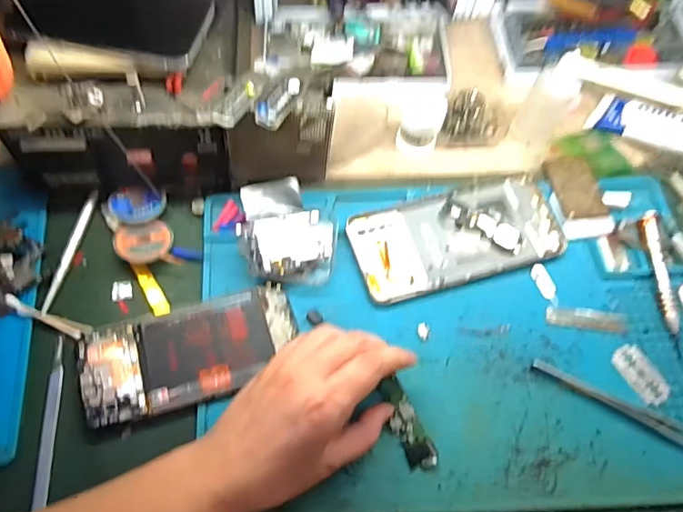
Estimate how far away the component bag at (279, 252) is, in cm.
40.3
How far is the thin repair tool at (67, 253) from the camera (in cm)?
41.8
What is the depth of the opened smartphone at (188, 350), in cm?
37.1
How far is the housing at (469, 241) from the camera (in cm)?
41.3
